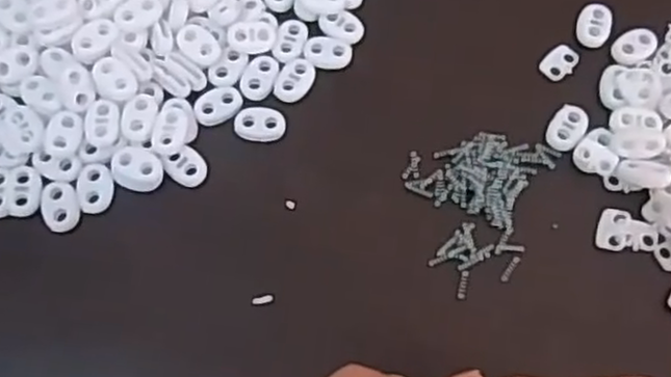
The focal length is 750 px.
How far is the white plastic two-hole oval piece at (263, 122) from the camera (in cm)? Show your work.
Endpoints: (233, 124), (286, 124)
Actual size ≈ 2.4 cm
Size in the image = 286 - 233 = 53 px
Depth = focal length * actual size / size in the image = 750 * 2.4 / 53 = 34.0 cm
